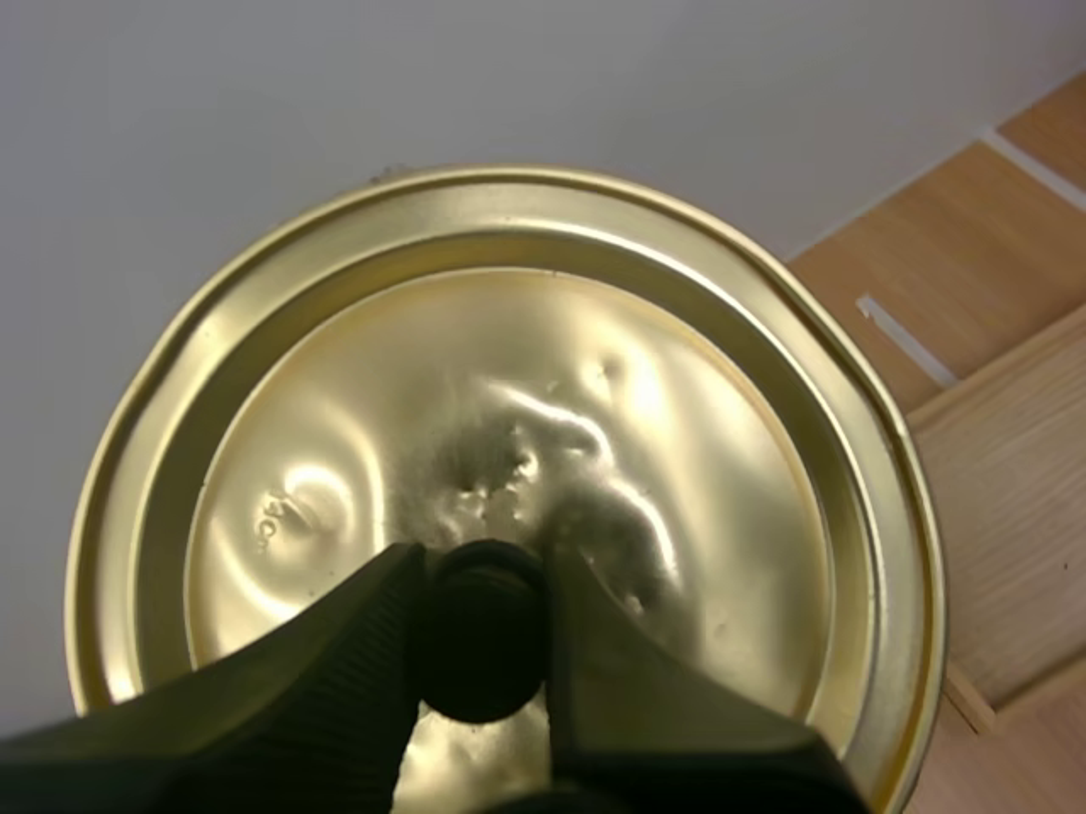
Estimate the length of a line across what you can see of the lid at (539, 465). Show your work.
Real size: about 16.1 cm
Opposite edges: (116, 412), (932, 516)
Apparent size = sqrt((932 - 116)^2 + (516 - 412)^2) = 823 px
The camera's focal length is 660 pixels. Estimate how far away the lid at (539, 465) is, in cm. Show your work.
Depth = focal length * real size / apparent size = 660 * 16.1 / 823 = 12.9 cm
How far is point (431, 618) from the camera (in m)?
0.111
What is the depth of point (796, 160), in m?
0.405
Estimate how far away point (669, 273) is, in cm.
13.1
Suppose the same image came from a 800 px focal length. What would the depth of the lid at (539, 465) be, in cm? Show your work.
Depth = focal length * real size / apparent size = 800 * 16.1 / 823 = 15.7 cm
